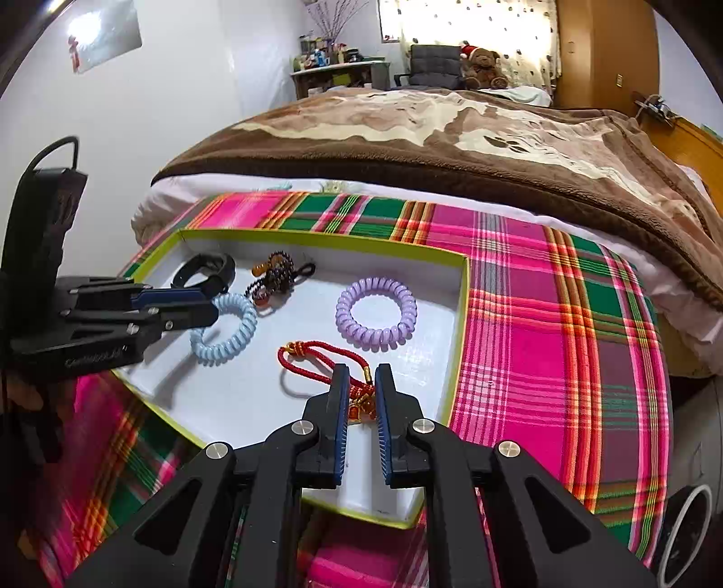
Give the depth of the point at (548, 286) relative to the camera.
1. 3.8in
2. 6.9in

2

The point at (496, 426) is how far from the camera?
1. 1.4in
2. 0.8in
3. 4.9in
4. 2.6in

3

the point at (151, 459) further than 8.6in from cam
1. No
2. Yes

1

